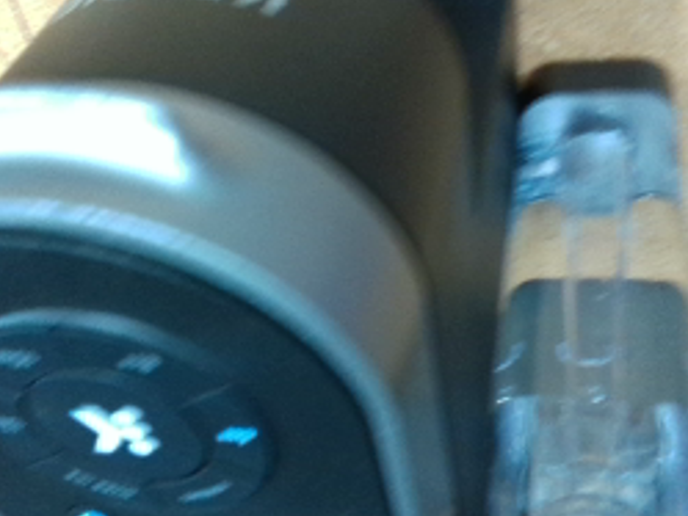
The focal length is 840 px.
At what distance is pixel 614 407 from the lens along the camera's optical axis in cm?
31.4

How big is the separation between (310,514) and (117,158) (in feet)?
0.313

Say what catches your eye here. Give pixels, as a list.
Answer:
- clear water tank [598,291]

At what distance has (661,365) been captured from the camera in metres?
0.324

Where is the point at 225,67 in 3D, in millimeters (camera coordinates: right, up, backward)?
(-23, 37, -165)

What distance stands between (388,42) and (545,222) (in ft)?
0.700

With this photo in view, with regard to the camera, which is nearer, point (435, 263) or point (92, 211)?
point (92, 211)

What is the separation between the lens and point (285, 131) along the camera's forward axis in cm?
16.0

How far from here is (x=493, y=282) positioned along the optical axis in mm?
321

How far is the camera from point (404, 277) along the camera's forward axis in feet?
0.567

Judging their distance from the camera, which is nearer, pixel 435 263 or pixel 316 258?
pixel 316 258

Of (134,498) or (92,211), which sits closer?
(92,211)

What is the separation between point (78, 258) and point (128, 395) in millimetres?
38

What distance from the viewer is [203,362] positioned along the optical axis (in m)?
0.157

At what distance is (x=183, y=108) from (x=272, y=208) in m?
0.024

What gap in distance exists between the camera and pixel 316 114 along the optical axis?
16.7cm

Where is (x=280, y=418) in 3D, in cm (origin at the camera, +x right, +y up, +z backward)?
(-1.2, -3.1, -16.6)

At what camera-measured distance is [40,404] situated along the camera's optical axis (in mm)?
178
